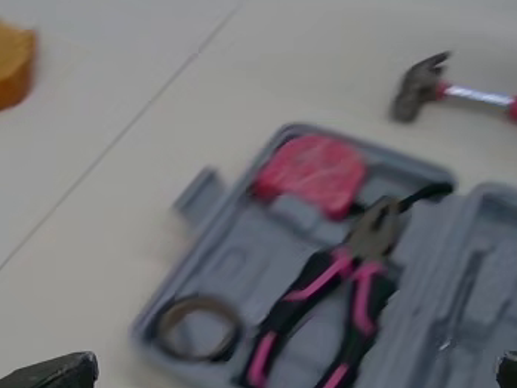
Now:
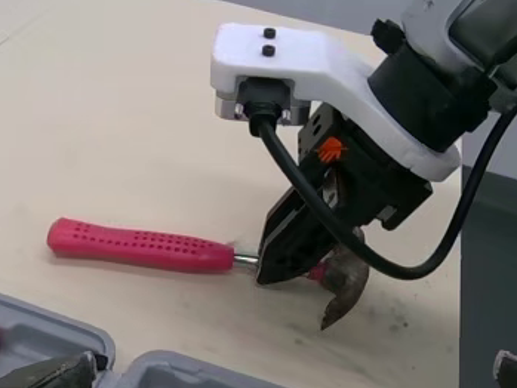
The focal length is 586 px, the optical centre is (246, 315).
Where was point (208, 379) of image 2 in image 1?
out of view
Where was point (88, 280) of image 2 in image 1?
[412, 137]
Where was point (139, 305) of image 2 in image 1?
[456, 156]
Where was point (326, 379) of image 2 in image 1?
out of view
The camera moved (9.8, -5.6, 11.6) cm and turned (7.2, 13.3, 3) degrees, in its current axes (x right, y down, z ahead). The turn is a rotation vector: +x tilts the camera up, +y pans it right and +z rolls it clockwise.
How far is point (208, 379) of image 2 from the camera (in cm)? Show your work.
Same point in image 1: out of view, so can't triangulate
Depth: about 25.8 cm
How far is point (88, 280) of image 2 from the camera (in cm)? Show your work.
Same point in image 1: (412, 137)
Lens distortion: small
Without the rotation = (412, 137) rotated by (-7.2, -13.3, -3) degrees = (262, 215)
Disparity in x = 262 - 88 = 174 px
Pixels from centre = 262 - 246 = 16 px
Depth = (focal length * move right - pixels from centre * move ahead) / disparity = (586 * 9.8 - 16 * 11.6) / 174 = (5742.8 - 185.6) / 174 = 5557.2 / 174 = 31.9 cm
